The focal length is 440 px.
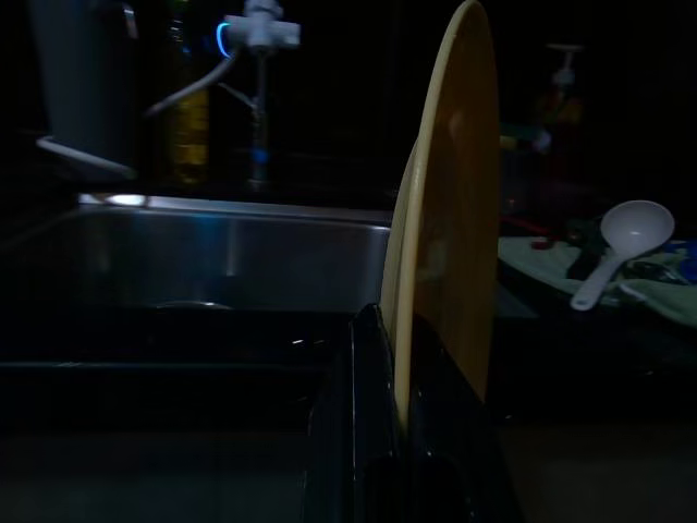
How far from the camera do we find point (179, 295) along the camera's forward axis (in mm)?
686

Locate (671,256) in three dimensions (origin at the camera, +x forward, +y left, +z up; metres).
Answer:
(0.467, -0.349, 0.001)

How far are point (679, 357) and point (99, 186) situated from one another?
0.728 m

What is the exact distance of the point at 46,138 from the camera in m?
0.619

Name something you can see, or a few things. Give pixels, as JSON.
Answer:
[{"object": "plate", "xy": [448, 218]}]

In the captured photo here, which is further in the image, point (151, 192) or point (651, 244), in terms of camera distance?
point (151, 192)

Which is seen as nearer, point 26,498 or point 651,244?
point 26,498

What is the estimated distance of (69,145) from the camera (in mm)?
617

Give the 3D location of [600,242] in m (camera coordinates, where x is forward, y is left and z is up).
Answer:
(0.553, -0.322, 0.019)

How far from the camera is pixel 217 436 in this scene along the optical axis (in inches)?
11.75

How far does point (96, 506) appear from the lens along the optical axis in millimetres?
310

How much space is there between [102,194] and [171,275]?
15.7 centimetres

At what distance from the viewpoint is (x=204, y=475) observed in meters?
0.311

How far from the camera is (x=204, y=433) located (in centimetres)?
29.6

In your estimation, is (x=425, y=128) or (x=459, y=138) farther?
(x=459, y=138)

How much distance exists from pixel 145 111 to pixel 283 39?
0.297m

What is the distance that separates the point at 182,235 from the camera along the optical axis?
0.673m

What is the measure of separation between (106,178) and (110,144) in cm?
5.1
